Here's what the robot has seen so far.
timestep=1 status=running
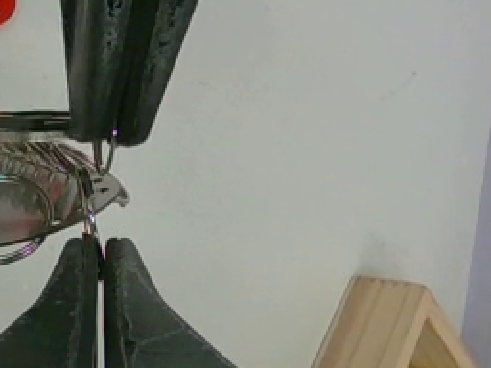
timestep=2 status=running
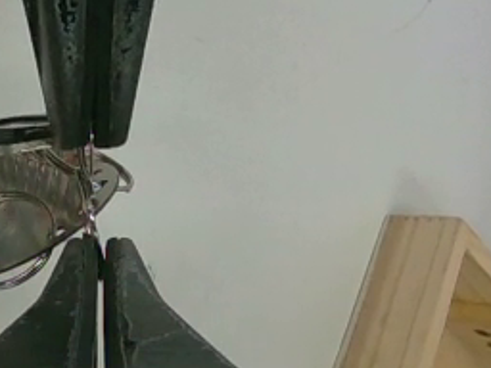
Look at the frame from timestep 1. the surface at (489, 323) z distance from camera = 68 centimetres
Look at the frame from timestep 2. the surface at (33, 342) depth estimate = 9 centimetres
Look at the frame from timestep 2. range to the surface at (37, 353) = 9 centimetres
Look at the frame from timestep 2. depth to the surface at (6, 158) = 16 centimetres
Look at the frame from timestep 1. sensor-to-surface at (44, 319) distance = 10 centimetres
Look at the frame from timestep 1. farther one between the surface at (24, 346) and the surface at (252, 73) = The surface at (252, 73)
